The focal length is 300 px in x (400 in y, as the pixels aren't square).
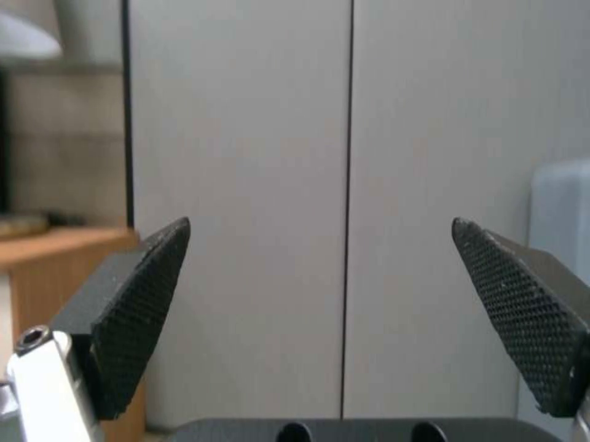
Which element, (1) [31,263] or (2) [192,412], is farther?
(2) [192,412]

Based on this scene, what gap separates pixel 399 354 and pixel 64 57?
102.5 centimetres

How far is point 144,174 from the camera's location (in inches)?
30.62

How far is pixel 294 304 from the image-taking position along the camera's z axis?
0.755 meters

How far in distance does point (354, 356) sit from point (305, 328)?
133 millimetres

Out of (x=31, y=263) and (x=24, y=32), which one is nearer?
(x=31, y=263)

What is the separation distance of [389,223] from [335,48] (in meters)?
0.322

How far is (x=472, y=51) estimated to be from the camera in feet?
2.021

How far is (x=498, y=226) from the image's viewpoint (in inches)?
25.43

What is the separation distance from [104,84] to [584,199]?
105.8 centimetres

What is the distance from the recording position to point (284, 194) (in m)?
0.724

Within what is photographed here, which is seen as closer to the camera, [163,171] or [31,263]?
[31,263]

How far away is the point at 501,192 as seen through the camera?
64.0 cm

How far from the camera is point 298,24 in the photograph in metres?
0.671

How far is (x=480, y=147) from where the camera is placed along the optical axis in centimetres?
63.6

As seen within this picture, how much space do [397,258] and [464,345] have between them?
0.723ft

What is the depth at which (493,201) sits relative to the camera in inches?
25.38

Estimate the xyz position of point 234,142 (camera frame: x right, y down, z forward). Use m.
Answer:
(-0.147, -0.144, 0.729)

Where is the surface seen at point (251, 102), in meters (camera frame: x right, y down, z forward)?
(-0.104, -0.212, 0.711)

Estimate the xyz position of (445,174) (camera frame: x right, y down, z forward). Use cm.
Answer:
(33.4, -7.8, 65.5)

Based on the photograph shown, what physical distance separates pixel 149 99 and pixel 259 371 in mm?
599
